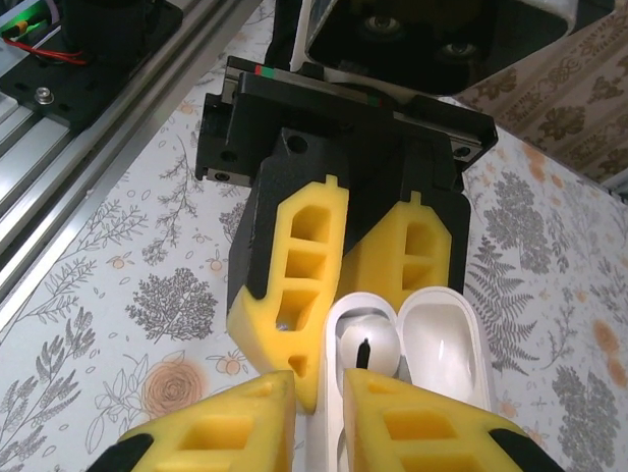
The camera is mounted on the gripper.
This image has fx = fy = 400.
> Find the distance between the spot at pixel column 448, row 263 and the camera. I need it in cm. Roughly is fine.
12
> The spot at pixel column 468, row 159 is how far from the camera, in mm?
147
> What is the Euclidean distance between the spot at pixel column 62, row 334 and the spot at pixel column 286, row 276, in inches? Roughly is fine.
9
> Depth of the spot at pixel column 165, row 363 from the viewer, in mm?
275
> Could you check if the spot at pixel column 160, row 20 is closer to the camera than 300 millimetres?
no
